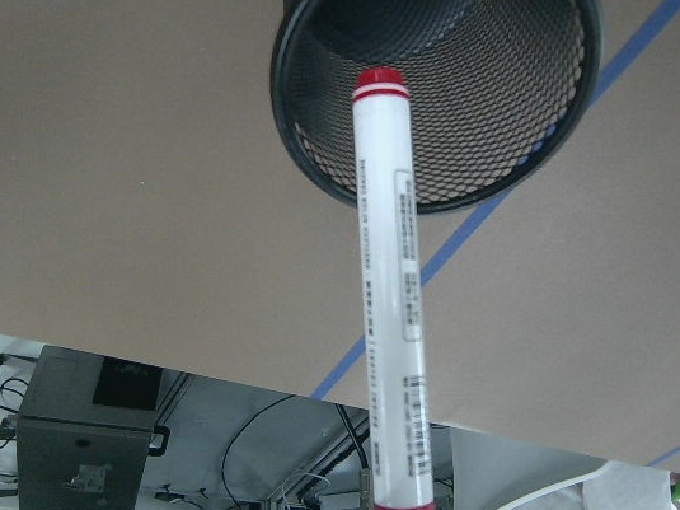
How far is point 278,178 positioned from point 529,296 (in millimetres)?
198

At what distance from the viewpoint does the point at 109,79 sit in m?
0.264

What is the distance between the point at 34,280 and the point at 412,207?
282 millimetres

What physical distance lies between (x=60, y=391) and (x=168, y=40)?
1.562m

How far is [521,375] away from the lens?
0.472m

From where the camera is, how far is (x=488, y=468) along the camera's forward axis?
1.029 metres

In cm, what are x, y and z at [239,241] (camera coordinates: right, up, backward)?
(-5.7, 0.8, -34.1)

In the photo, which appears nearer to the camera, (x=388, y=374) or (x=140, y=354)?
(x=388, y=374)

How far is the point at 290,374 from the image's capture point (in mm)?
440

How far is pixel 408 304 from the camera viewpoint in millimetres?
143

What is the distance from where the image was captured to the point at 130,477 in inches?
67.96

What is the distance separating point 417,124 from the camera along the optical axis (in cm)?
22.8

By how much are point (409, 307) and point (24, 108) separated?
218 mm

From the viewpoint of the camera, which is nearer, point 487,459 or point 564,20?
point 564,20

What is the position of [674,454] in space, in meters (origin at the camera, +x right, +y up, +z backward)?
(0.361, -0.216, -0.623)

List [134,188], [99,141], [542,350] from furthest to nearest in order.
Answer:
[542,350] > [134,188] > [99,141]

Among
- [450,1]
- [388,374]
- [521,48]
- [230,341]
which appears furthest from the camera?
[230,341]

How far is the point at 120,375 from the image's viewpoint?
1.688 metres

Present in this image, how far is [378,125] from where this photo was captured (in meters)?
0.144

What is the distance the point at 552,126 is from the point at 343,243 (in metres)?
0.182

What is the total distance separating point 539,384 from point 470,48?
333mm

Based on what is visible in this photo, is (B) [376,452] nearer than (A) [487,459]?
Yes

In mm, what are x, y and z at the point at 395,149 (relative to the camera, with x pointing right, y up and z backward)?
(14, 26, -144)
